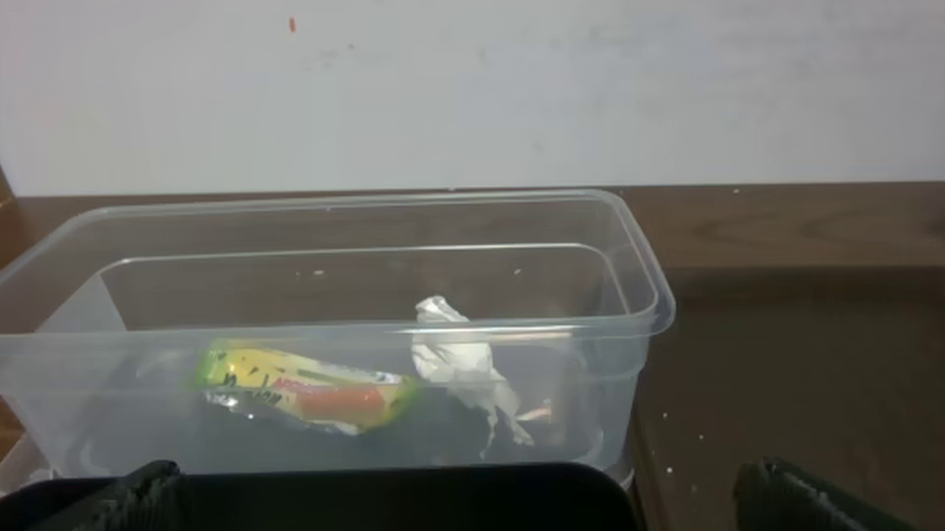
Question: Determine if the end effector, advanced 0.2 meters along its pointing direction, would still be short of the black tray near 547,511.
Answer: No

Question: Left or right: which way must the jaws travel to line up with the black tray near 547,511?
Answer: right

